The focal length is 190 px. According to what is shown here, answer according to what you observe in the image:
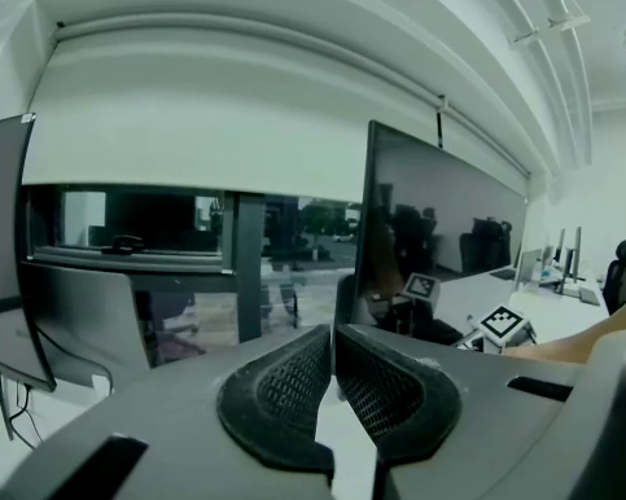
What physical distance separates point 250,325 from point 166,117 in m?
0.700

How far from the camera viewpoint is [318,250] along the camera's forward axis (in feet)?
2.455

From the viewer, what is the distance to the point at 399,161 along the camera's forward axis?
0.198m

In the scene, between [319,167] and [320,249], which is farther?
[320,249]

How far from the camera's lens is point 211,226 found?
23.35 inches

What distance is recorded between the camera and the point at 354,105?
0.606 meters

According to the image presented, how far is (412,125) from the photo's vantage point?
710mm

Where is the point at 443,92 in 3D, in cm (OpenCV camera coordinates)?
(64.6, -77.6, 66.9)

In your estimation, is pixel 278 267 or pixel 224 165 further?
pixel 278 267

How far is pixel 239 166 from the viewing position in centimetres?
52.1

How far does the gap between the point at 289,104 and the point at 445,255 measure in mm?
620

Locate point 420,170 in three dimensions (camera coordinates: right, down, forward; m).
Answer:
(0.133, -0.098, 0.210)

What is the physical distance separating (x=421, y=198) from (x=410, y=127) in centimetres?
74.4

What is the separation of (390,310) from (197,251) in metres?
0.605

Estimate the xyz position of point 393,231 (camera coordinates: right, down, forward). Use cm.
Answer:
(9.1, -2.0, 21.1)

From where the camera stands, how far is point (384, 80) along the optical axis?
62.7cm

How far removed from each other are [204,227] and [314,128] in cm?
48.3

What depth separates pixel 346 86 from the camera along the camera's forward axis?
581mm

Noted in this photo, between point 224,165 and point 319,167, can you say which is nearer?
point 224,165

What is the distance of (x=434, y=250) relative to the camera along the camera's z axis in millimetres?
240

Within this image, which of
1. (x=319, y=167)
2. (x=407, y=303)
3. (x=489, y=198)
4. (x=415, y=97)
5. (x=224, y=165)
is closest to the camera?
(x=407, y=303)

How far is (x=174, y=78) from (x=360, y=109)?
2.131ft

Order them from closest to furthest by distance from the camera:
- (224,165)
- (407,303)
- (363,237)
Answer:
(363,237), (407,303), (224,165)
